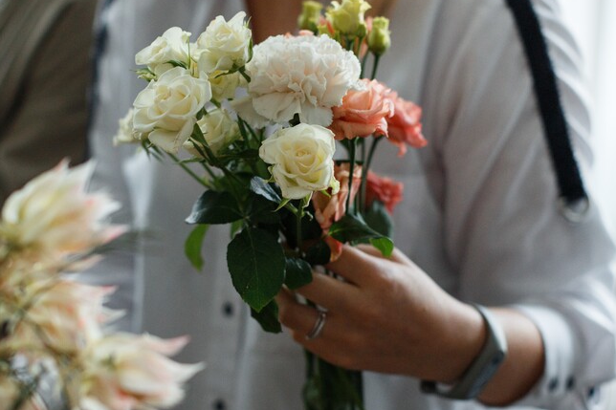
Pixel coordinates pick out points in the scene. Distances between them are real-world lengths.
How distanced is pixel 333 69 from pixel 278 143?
5 centimetres

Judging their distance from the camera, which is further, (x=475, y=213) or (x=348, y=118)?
(x=475, y=213)

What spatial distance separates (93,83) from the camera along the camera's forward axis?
3.38 feet

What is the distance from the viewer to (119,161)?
39.8 inches

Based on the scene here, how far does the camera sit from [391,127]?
620 mm

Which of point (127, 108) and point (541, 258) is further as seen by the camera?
point (127, 108)

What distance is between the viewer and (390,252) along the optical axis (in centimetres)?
64

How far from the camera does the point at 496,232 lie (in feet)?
2.79

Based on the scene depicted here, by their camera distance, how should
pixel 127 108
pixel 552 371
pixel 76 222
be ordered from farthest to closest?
pixel 127 108 → pixel 552 371 → pixel 76 222

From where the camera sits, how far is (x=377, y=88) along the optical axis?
55 cm

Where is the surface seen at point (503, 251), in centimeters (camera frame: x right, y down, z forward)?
(18, 4, 85)

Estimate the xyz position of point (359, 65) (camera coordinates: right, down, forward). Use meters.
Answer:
(0.03, -0.08, 0.53)

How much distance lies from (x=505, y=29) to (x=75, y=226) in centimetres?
49

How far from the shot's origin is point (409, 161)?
87cm

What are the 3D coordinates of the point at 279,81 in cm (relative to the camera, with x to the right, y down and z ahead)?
(-2, -7, 51)

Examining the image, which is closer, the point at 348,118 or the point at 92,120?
the point at 348,118

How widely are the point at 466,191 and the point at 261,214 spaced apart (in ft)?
1.13

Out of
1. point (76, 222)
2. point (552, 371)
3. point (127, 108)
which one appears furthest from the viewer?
point (127, 108)

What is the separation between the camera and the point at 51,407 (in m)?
0.53

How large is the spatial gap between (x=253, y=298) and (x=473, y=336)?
25 cm

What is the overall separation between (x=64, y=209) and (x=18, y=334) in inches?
2.9

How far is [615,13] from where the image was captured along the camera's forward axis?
6.81 ft

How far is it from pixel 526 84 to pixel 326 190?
349 millimetres
